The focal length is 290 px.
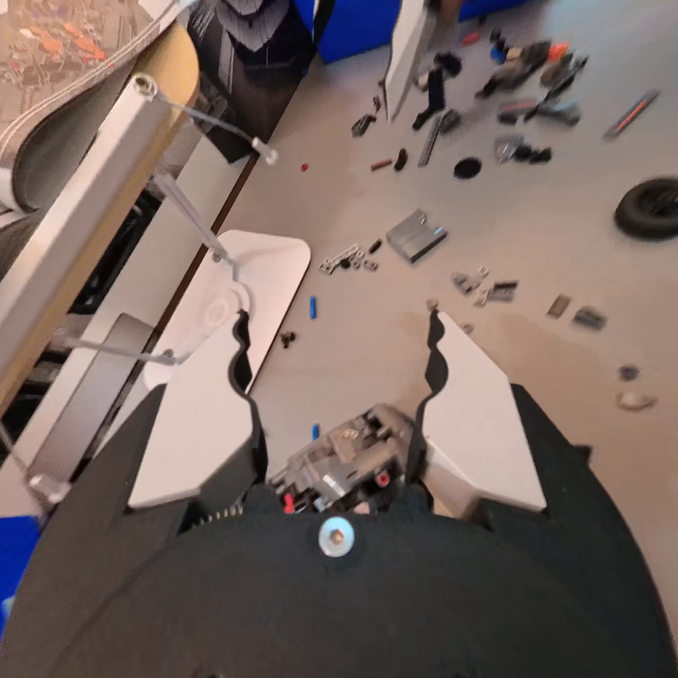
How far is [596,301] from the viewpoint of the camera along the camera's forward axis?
0.202 meters

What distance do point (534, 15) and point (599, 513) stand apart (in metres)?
0.482

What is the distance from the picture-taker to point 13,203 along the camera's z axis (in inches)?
5.99

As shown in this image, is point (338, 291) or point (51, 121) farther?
point (338, 291)

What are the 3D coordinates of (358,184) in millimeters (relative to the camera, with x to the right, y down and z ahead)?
(22, -178, 326)

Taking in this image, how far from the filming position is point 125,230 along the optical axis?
109.6 cm

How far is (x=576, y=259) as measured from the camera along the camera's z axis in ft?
0.707

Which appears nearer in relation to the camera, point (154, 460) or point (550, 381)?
point (154, 460)

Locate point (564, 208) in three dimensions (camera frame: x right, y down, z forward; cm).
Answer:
(18.1, -10.6, 23.1)

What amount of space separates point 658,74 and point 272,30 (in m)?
0.430

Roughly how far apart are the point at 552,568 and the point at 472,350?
6.4 cm

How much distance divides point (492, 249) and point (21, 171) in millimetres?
315

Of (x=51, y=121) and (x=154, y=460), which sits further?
(x=51, y=121)

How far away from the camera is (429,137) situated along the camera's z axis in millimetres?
302

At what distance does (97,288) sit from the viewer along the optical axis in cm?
103.4

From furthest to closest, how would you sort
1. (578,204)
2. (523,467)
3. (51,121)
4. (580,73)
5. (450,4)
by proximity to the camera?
(580,73) > (578,204) > (450,4) > (51,121) > (523,467)

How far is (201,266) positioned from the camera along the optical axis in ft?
1.253

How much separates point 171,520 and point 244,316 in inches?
3.28

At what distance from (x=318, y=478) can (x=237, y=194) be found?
15.67 inches

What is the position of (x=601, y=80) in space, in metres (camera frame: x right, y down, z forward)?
(0.232, -0.230, 0.253)

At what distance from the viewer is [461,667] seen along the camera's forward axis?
37 millimetres

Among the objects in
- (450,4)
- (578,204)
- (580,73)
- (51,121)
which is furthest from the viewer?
(580,73)

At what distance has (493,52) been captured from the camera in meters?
0.302
